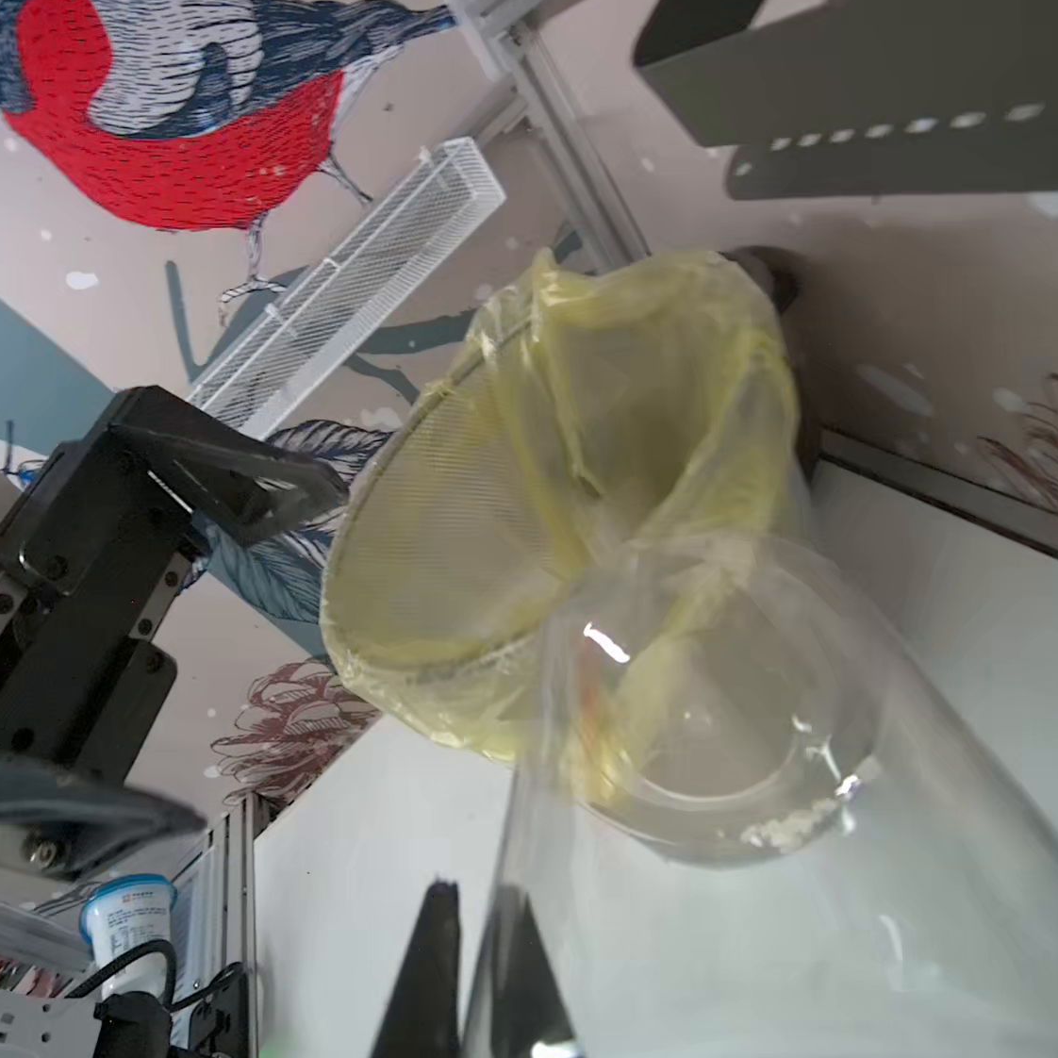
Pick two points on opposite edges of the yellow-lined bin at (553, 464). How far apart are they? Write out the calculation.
True size ≈ 24.0 cm
Opposite edges: (336, 664), (771, 304)
Size in the image = √((771 - 336)² + (664 - 304)²) = 565 px
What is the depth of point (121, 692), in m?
0.21
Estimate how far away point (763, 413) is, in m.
0.24
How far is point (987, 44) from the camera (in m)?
0.12
